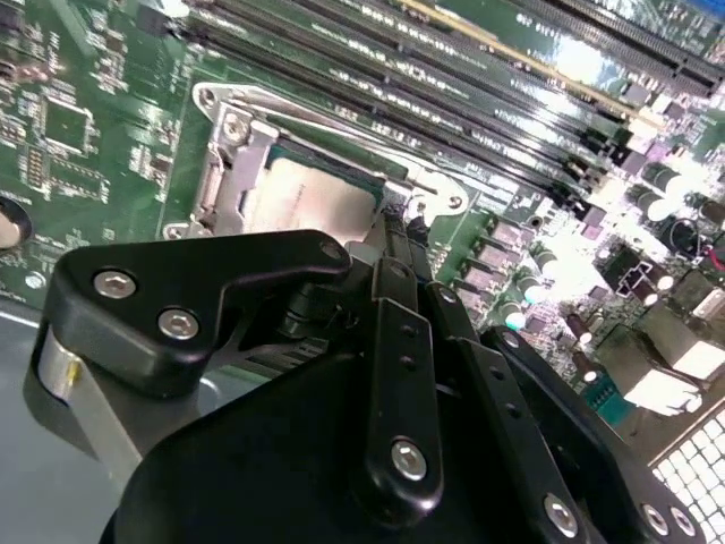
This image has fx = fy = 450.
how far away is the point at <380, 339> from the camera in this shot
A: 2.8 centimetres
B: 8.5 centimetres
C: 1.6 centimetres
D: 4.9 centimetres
B
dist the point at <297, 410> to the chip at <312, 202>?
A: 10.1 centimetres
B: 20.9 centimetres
A
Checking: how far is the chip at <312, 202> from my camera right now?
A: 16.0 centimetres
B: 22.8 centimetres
A
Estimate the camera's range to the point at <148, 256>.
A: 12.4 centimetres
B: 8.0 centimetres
B
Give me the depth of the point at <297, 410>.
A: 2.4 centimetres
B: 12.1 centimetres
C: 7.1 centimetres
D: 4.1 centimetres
C
